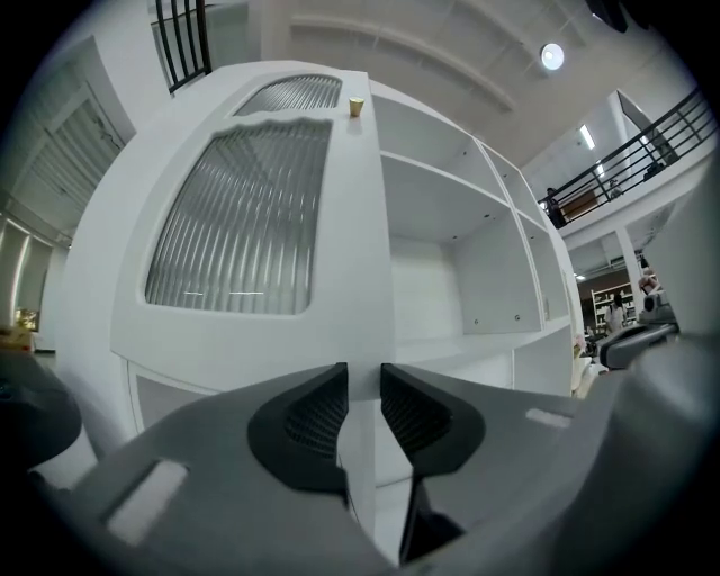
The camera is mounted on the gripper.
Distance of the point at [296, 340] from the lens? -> Roughly 10.5cm from the viewpoint.
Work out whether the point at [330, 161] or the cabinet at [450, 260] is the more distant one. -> It's the cabinet at [450, 260].
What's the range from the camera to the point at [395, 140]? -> Maybe 45.3cm.
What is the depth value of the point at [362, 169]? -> Close to 13.5cm.
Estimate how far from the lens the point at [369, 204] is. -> I'd say 13.0cm.
